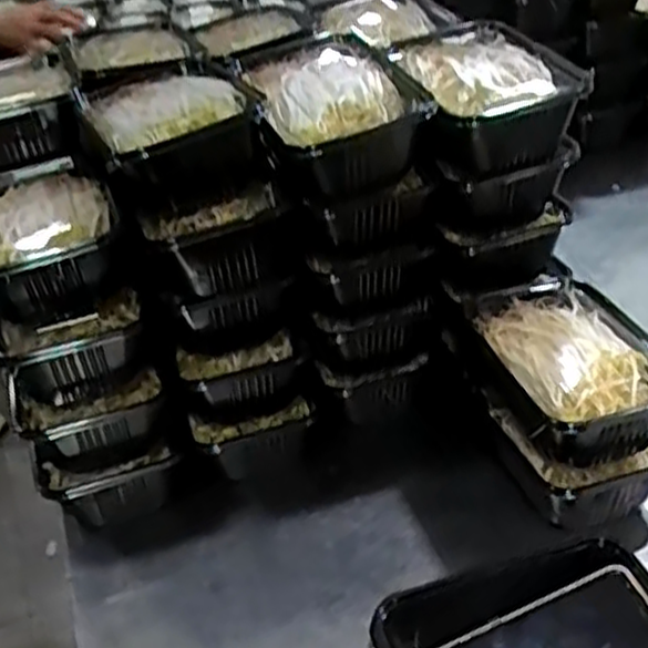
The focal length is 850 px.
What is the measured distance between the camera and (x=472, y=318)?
2.299 feet

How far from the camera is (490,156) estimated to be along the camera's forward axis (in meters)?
0.65

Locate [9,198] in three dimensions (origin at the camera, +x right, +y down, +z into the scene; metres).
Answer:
(-0.245, -0.098, 0.665)

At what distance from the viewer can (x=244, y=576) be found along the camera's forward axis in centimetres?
66.3

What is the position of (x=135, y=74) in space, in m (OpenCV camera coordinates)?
(-0.154, -0.204, 0.697)

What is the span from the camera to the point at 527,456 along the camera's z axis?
65.9 cm

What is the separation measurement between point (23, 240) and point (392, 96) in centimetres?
28.8

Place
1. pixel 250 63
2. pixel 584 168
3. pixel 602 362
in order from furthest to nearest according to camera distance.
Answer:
1. pixel 584 168
2. pixel 250 63
3. pixel 602 362

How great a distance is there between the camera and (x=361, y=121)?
620mm

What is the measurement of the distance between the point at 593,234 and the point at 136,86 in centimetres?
61.8

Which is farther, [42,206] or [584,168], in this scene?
[584,168]

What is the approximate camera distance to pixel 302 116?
24.28 inches

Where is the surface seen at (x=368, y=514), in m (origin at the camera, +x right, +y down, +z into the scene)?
(0.036, 0.156, 0.697)

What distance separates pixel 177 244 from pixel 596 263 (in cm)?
59.2

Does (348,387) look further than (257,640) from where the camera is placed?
Yes

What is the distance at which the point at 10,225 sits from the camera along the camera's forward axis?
0.62 metres

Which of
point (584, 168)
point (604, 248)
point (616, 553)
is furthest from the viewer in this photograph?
point (584, 168)

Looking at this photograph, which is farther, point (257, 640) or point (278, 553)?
point (278, 553)

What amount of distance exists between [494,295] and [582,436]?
15.5cm

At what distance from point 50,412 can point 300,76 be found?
0.32 metres

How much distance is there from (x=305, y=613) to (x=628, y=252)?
0.62 metres

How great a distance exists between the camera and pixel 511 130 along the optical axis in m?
0.64

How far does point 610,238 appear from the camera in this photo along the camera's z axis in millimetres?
1049
